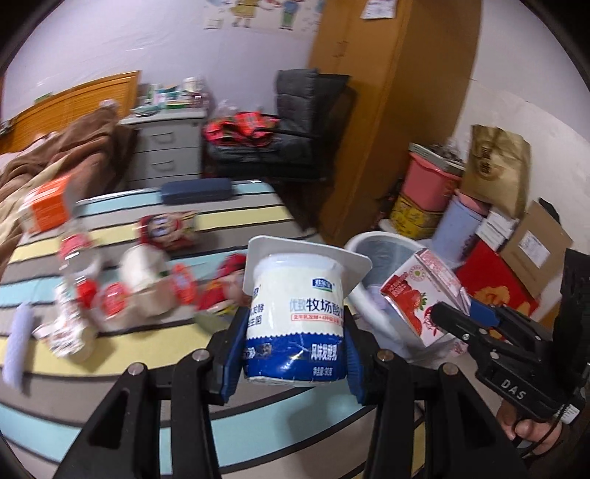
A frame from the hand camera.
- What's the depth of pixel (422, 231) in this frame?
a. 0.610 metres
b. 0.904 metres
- b.
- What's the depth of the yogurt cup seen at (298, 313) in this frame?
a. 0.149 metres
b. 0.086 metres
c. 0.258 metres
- b.
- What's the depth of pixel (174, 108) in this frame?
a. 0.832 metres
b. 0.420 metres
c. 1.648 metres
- a.
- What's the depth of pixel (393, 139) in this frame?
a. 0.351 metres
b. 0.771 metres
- b.
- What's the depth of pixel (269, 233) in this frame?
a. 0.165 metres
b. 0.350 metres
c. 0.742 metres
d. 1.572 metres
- b.
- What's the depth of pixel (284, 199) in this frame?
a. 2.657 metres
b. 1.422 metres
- b.
